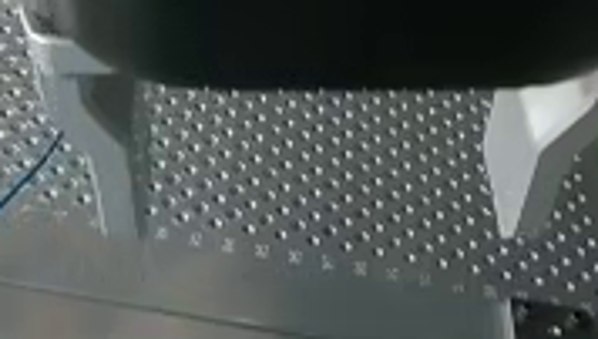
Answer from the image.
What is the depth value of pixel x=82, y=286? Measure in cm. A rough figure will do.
56 cm.
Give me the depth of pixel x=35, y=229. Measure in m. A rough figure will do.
0.58 m.
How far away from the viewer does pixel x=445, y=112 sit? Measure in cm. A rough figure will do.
73 cm.
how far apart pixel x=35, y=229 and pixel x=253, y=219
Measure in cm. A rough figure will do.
13 cm.
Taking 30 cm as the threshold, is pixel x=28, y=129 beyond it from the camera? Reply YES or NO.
YES.
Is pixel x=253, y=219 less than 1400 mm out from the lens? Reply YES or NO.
YES.
